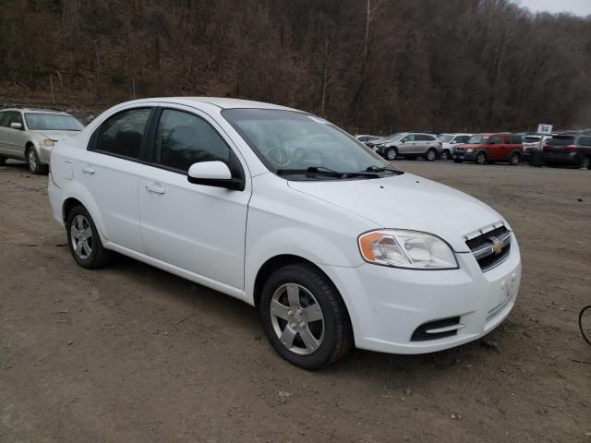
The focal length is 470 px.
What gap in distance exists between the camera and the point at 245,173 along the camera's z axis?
326 centimetres

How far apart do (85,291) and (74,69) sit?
110 feet

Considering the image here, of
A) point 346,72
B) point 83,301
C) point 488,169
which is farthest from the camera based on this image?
point 346,72

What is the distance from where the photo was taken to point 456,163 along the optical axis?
84.8 feet

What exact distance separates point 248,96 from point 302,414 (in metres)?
38.2

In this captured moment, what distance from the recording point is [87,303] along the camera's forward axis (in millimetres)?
3936

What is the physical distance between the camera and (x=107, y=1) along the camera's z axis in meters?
36.6

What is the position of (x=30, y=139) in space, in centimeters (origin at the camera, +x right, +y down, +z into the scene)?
(-644, -198, 1136)

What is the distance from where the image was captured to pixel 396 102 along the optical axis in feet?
178

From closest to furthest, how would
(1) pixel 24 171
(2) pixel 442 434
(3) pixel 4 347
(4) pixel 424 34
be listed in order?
(2) pixel 442 434, (3) pixel 4 347, (1) pixel 24 171, (4) pixel 424 34

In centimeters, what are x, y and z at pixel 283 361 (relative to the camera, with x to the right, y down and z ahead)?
(-8, 94, 313)

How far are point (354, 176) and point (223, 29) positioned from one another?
43.9 meters

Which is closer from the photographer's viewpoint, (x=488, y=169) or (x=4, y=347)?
(x=4, y=347)

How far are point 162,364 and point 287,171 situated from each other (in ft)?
5.06

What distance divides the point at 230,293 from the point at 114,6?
133ft

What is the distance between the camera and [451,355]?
3.28m

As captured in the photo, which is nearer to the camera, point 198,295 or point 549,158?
point 198,295

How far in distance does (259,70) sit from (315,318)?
3752cm

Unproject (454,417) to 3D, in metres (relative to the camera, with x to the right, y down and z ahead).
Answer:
(0.89, 1.10, 2.62)

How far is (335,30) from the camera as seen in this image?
50406 millimetres

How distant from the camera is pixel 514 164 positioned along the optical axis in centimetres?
2594

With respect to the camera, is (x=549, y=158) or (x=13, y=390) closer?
(x=13, y=390)

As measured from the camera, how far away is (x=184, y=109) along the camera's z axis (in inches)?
150
